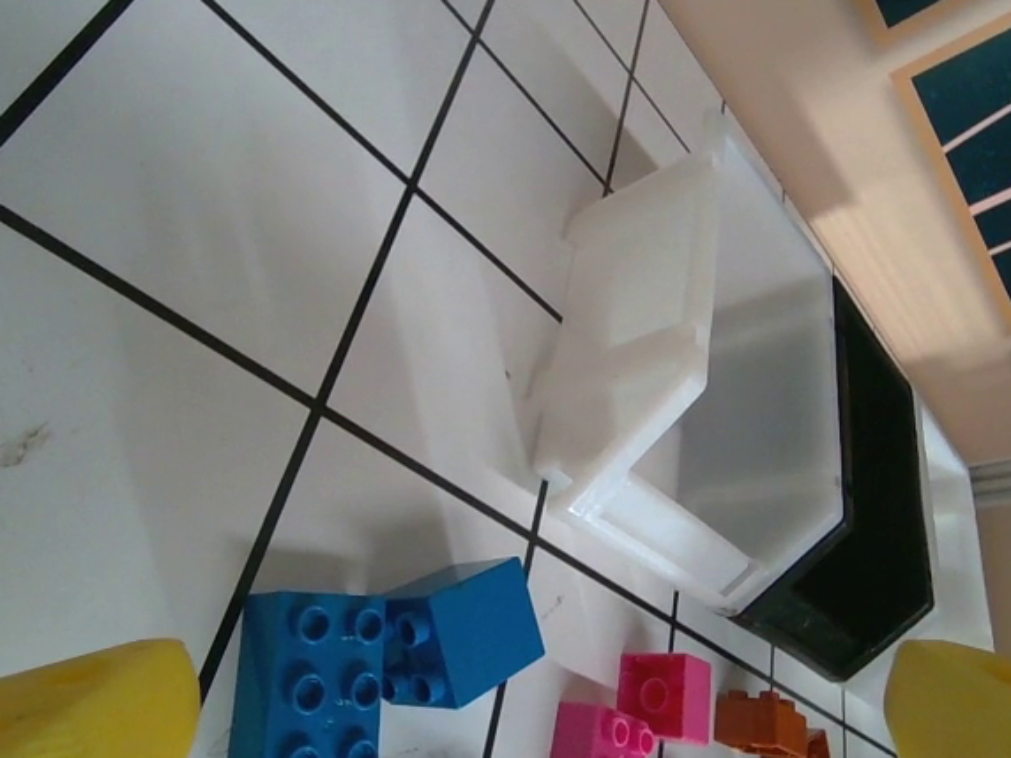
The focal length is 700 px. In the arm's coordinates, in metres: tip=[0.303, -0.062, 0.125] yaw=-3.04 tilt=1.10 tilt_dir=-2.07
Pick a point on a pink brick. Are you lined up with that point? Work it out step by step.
Pink brick: pixel (600, 746)
Where the gripper would land if lowered vertically: (176, 676)
Gap right in the image ≈ 0.139 m
Gap up in the image ≈ -0.022 m
Image right, in the arm's axes = (cos(yaw), sin(yaw)) = (cos(-3.04), sin(-3.04)) = (-0.995, -0.101)
Image up, in the arm's axes = (-sin(yaw), cos(yaw)) = (0.101, -0.995)
Move = gap right · image right + gap up · image up = 0.139 · (-0.995, -0.101) + (-0.022) · (0.101, -0.995) = (-0.141, 0.008) m
Target = tip + move = (0.303, -0.062) + (-0.141, 0.008) = (0.162, -0.054) m
Length of the move = √((-0.141)² + 0.008²) = 0.141 m
Lined up (within 0.02 m)? 0.141 ≥ 0.02, so no
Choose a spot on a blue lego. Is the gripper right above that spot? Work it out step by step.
Blue lego: pixel (310, 661)
Where the gripper would land if lowered vertically: (176, 676)
Gap right in the image ≈ 0.023 m
Gap up in the image ≈ 0.004 m
Image right, in the arm's axes = (cos(yaw), sin(yaw)) = (cos(-3.04), sin(-3.04)) = (-0.995, -0.101)
Image up, in the arm's axes = (-sin(yaw), cos(yaw)) = (0.101, -0.995)
Move = gap right · image right + gap up · image up = 0.023 · (-0.995, -0.101) + 0.004 · (0.101, -0.995) = (-0.022, -0.006) m
Target = tip + move = (0.303, -0.062) + (-0.022, -0.006) = (0.281, -0.068) m
Length of the move = √((-0.022)² + (-0.006)²) = 0.023 m
Lined up (within 0.02 m)? 0.023 ≥ 0.02, so no
